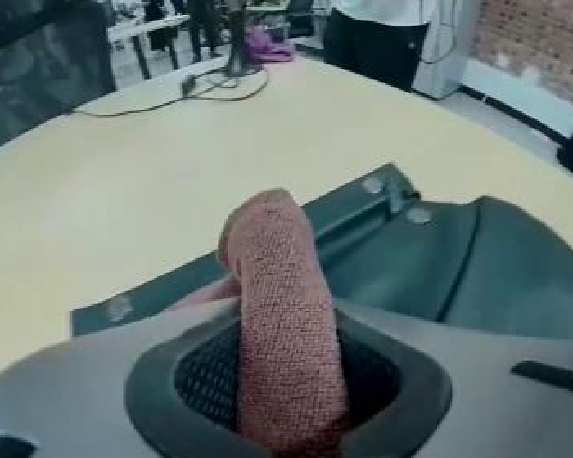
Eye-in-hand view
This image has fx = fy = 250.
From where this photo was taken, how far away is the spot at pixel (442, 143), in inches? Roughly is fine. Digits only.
11
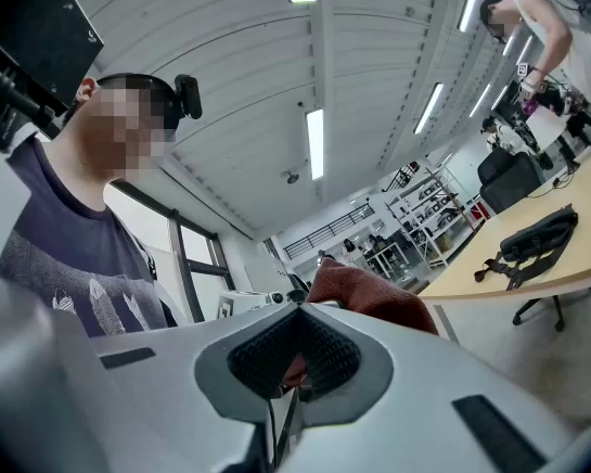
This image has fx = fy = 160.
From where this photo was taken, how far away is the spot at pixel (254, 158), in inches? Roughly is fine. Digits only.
85
